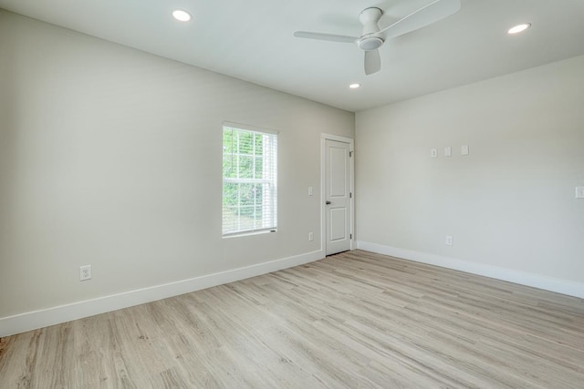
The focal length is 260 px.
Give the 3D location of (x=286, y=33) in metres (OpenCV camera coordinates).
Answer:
(-0.05, -1.54, 2.45)

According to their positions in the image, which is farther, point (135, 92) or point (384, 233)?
point (384, 233)

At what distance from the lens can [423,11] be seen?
180 centimetres

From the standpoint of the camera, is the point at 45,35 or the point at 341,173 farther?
the point at 341,173

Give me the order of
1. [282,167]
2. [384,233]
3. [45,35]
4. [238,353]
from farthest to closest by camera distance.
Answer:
1. [384,233]
2. [282,167]
3. [45,35]
4. [238,353]

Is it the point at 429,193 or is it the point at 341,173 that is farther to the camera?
the point at 341,173

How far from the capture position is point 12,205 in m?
2.15

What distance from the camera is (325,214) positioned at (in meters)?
4.54

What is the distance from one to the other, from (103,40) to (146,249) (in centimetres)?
214

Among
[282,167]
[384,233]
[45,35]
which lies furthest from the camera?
[384,233]

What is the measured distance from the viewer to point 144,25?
233 cm

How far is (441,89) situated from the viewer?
3877 millimetres

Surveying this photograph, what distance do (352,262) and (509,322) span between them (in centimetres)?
212

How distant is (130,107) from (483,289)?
4.49 metres

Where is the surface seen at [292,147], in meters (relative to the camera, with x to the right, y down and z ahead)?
(0.01, -0.75, 4.05)

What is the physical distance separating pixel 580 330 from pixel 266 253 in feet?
10.7

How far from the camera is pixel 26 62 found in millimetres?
2207

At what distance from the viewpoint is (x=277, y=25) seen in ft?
7.70

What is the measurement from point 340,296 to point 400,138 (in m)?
2.93

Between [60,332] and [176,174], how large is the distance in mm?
1725

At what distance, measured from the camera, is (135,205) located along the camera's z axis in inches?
106

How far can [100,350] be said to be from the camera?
6.41 ft

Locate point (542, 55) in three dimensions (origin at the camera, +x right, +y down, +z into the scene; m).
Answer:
(2.77, -1.54, 2.85)
